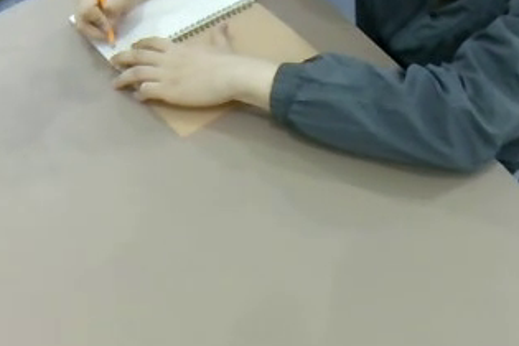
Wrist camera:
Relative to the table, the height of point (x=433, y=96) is 0.087 meters.
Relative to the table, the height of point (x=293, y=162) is 0.000 meters.
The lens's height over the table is 0.502 meters.
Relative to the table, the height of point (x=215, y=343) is 0.000 meters.
